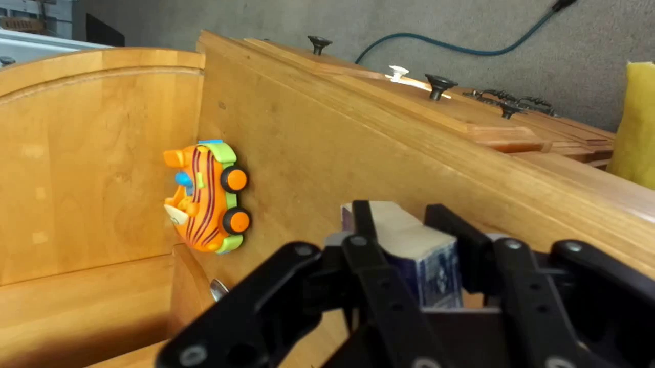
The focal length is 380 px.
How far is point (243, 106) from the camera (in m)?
0.39
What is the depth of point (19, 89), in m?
0.35
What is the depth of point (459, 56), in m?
1.00
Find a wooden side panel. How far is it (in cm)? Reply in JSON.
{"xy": [102, 168], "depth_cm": 43.1}
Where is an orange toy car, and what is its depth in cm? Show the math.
Pixel: (209, 202)
Edges: (203, 141), (210, 252)
Size in the image = √((210 - 203)² + (252 - 141)²) = 111 px
Physical size ≈ 11.6 cm
Depth = focal length · physical size / size in the image = 380 · 11.6 / 111 = 39.7 cm
